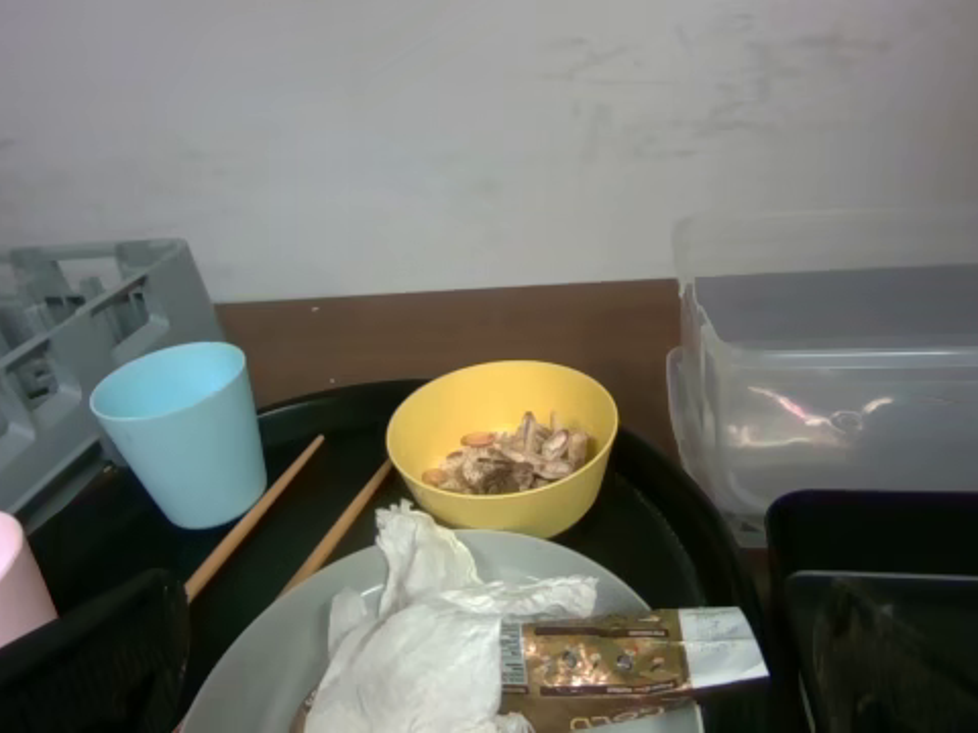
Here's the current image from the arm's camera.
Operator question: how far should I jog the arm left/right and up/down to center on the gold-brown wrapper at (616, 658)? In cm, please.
Right by 4.0 cm, down by 11.3 cm
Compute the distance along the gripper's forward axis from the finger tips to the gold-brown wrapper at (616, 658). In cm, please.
9.1 cm
